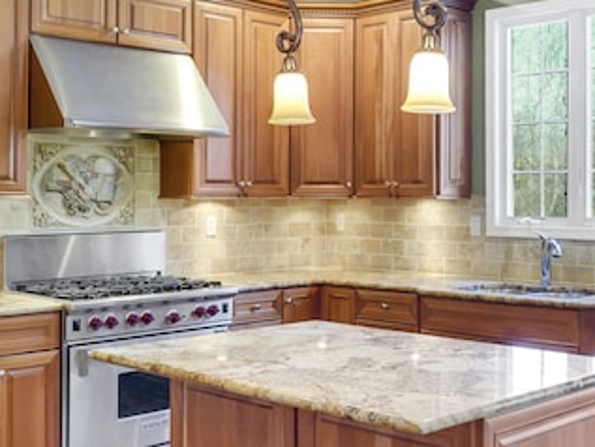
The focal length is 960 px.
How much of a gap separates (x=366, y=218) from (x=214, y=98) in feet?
4.31

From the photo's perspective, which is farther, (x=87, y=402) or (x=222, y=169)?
(x=222, y=169)

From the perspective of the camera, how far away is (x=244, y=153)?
218 inches

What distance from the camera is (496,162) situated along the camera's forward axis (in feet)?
17.4

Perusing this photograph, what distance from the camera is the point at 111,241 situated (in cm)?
527

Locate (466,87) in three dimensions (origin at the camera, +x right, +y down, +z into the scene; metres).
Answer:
(0.96, -0.77, 5.42)

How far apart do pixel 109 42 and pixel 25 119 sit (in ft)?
1.97

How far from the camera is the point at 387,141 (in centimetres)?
548

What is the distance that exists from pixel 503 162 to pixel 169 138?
6.05ft

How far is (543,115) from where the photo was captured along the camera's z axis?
5.15m

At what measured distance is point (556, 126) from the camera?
509 cm

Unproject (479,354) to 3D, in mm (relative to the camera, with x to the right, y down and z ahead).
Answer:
(546, 391, 2825)

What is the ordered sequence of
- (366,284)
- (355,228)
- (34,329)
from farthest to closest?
(355,228), (366,284), (34,329)

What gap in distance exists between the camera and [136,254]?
5.38 meters

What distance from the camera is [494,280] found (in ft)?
17.3

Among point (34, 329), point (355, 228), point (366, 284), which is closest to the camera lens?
point (34, 329)

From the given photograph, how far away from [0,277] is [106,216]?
0.67 metres

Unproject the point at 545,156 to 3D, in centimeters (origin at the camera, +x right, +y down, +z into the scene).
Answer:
(135, -37, 514)

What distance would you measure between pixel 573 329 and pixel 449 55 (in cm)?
187

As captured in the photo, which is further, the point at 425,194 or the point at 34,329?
the point at 425,194

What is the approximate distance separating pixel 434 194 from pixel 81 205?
1.87 metres

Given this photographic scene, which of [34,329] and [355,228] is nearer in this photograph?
[34,329]

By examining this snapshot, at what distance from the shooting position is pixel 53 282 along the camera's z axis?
16.4ft
